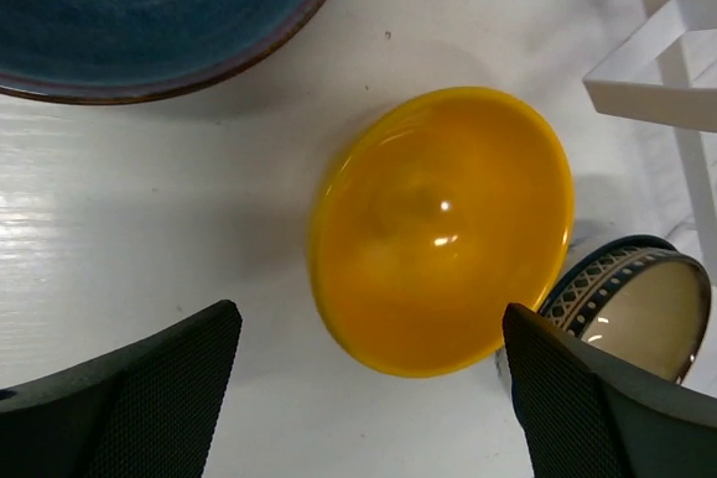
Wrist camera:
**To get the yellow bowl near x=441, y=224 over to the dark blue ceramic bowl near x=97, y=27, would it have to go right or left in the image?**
Left

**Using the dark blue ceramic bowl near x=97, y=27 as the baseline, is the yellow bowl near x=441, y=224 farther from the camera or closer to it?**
Farther

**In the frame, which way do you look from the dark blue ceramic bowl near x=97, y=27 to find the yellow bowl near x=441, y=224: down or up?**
Down

